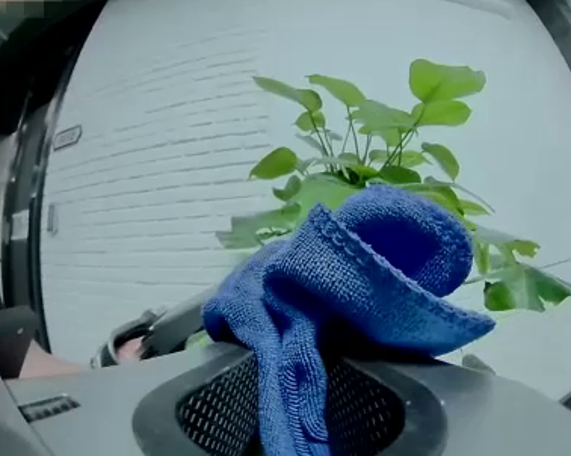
Q: Say which is more distant from the camera: the surface at [311, 65] or the surface at [354, 396].
A: surface at [311, 65]
Q: What's the depth of the surface at [317, 21] in this frame in cm?
A: 91.9
Q: Okay, the surface at [274, 408] versus the surface at [351, 65]: which one's closer to the camera?
A: surface at [274, 408]
